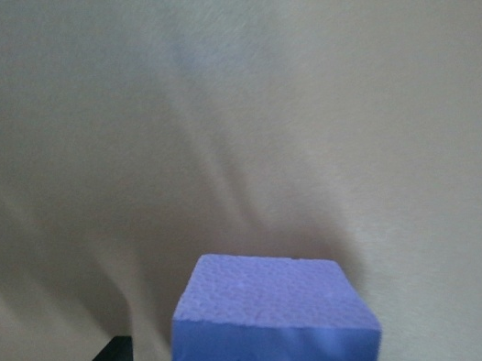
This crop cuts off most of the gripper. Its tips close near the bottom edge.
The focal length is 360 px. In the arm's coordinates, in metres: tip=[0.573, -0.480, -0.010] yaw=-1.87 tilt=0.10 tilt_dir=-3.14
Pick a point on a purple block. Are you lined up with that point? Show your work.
Purple block: pixel (270, 356)
Going straight down, the gripper lands at: (238, 358)
Offset right in the picture ≈ 0.013 m
Offset up in the picture ≈ 0.037 m
Picture right, in the arm's axes = (cos(yaw), sin(yaw)) = (cos(-1.87), sin(-1.87)) = (-0.295, -0.956)
Picture up, in the arm's axes = (-sin(yaw), cos(yaw)) = (0.956, -0.295)
Move = offset right × picture right + offset up × picture up = 0.013 × (-0.295, -0.956) + 0.037 × (0.956, -0.295) = (0.032, -0.023) m
Target = tip + move = (0.573, -0.480) + (0.032, -0.023) = (0.605, -0.503) m
Distance to move = √(0.032² + (-0.023)²) = 0.039 m
Lined up (within 0.02 m)? 0.039 ≥ 0.02, so no
